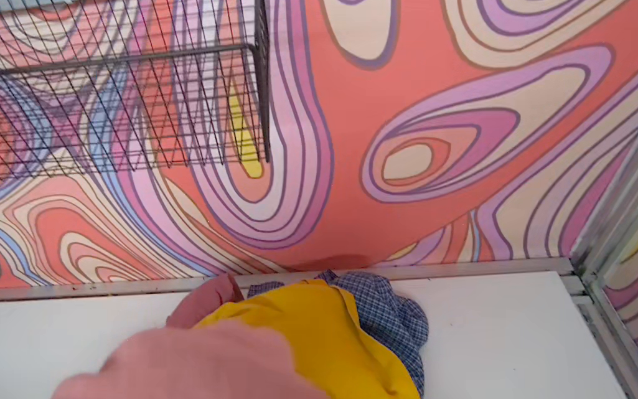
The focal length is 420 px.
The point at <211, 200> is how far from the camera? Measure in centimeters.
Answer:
Close to 57.0 cm.
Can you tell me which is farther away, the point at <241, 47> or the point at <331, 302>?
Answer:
It's the point at <331, 302>.
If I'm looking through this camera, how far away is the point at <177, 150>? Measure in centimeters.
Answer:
It's roughly 50.7 cm from the lens.
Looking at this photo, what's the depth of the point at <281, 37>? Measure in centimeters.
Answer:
I'd say 42.3 cm.
